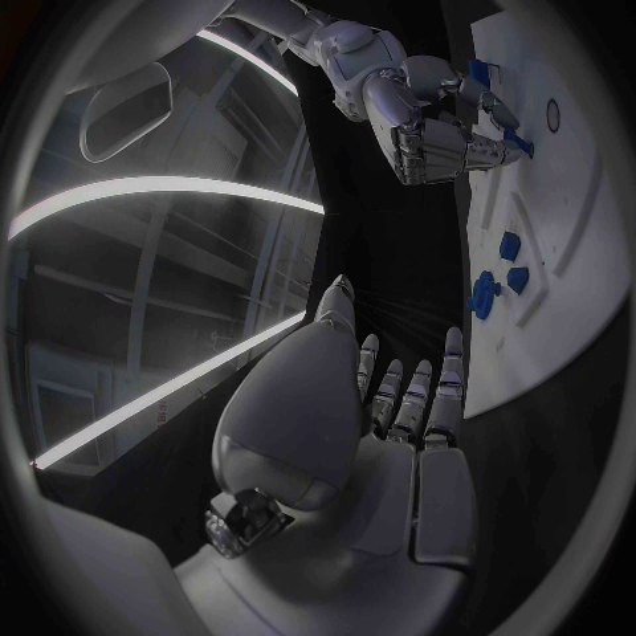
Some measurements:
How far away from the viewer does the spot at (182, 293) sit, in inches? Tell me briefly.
Looking through the camera, the spot at (182, 293) is about 67.6 in away.
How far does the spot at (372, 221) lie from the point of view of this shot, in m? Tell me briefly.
The range from the camera to the spot at (372, 221) is 1.344 m.
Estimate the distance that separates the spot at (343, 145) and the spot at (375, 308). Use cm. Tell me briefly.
Between the spot at (343, 145) and the spot at (375, 308), the distance is 97.2 cm.
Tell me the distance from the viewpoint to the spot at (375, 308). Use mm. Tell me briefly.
The depth of the spot at (375, 308) is 1255 mm.
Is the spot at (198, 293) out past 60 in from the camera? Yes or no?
yes
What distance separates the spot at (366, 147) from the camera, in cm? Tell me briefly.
In this image, the depth of the spot at (366, 147) is roughly 98.1 cm.
